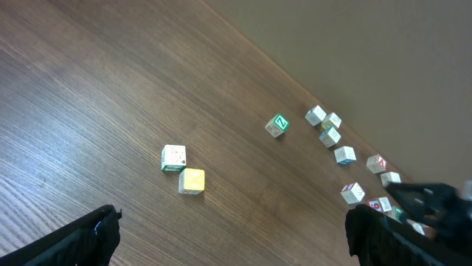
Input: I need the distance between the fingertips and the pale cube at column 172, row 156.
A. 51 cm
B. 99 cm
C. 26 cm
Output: C
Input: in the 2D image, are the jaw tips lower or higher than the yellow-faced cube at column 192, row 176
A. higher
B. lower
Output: B
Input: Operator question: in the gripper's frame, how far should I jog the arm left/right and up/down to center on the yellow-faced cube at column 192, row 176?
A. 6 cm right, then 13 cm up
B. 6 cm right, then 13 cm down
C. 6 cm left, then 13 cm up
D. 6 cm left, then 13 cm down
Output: D
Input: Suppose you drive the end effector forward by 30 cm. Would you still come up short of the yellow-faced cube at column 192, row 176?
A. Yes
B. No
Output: B
